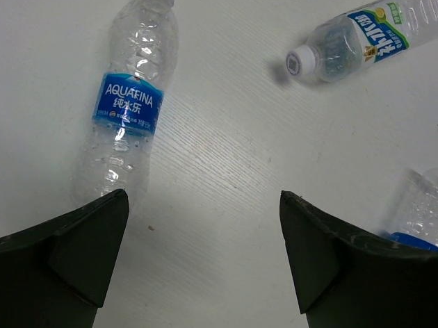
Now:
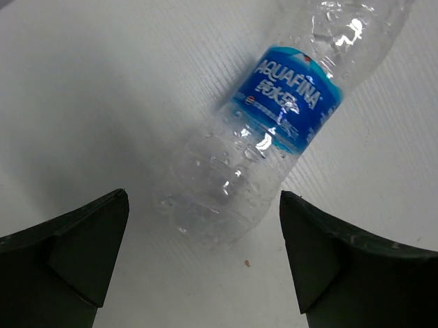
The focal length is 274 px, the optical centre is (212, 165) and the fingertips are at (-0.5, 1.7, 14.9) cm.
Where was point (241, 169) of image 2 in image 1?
[123, 159]
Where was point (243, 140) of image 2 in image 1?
[119, 140]
